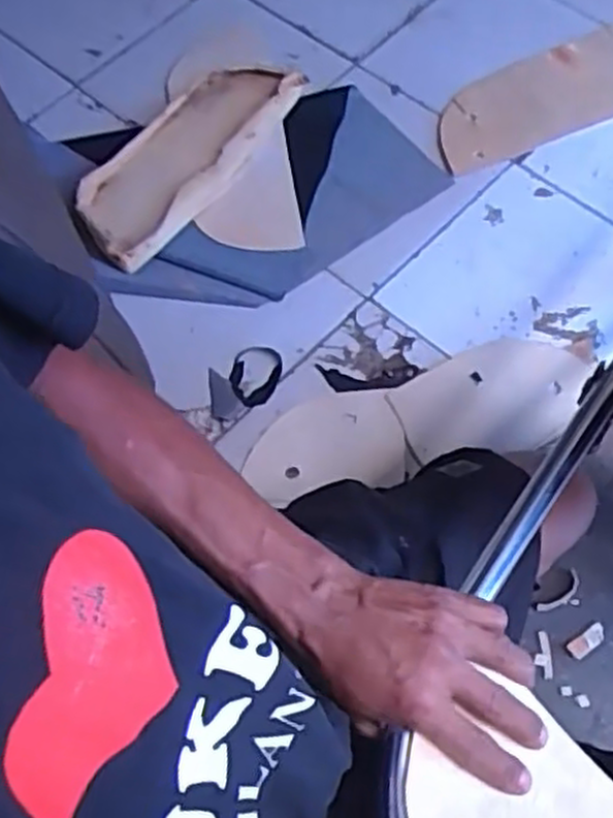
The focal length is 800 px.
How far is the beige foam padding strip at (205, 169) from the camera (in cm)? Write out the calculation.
Edge pixels: (98, 248), (296, 71)
Real size ~ 36.4 cm
Size in the image = sqrt((296 - 98)**2 + (248 - 71)**2) = 266 px
Depth = focal length * real size / size in the image = 800 * 36.4 / 266 = 109.5 cm
